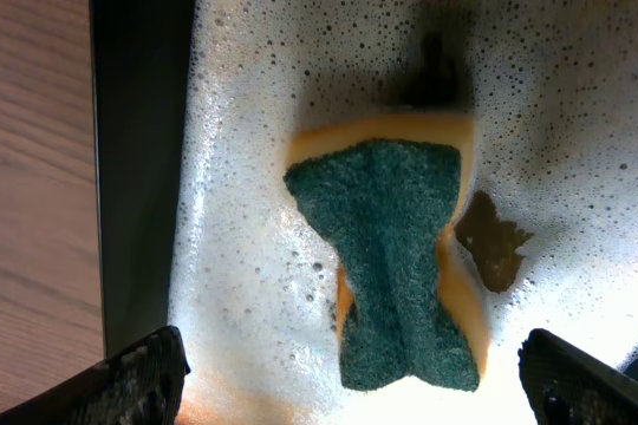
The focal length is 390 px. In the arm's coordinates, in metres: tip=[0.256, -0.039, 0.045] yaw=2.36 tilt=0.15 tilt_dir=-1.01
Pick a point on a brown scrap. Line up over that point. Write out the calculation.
Brown scrap: at (490, 241)
Going straight down, the gripper lands at: (355, 316)
Offset right in the image ≈ 0.041 m
Offset up in the image ≈ 0.008 m
Image right, in the arm's axes = (cos(yaw), sin(yaw)) = (cos(2.36), sin(2.36)) = (-0.710, 0.704)
Image up, in the arm's axes = (-sin(yaw), cos(yaw)) = (-0.704, -0.710)
Move = offset right · image right + offset up · image up = 0.041 · (-0.710, 0.704) + 0.008 · (-0.704, -0.710) = (-0.035, 0.023) m
Goal = tip + move = (0.256, -0.039) + (-0.035, 0.023) = (0.221, -0.016) m
Distance to move = √((-0.035)² + 0.023²) = 0.042 m
Lined up to begin with (within 0.02 m)? 0.042 ≥ 0.02, so no
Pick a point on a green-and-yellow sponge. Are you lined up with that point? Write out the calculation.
Green-and-yellow sponge: at (398, 272)
Going straight down, the gripper lands at: (355, 316)
Offset right in the image ≈ 0.011 m
Offset up in the image ≈ 0.015 m
Image right, in the arm's axes = (cos(yaw), sin(yaw)) = (cos(2.36), sin(2.36)) = (-0.710, 0.704)
Image up, in the arm's axes = (-sin(yaw), cos(yaw)) = (-0.704, -0.710)
Move = offset right · image right + offset up · image up = 0.011 · (-0.710, 0.704) + 0.015 · (-0.704, -0.710) = (-0.018, -0.003) m
Goal = tip + move = (0.256, -0.039) + (-0.018, -0.003) = (0.238, -0.042) m
Distance to move = √((-0.018)² + (-0.003)²) = 0.018 m
Lined up (within 0.02 m)? 0.018 < 0.02, so yes
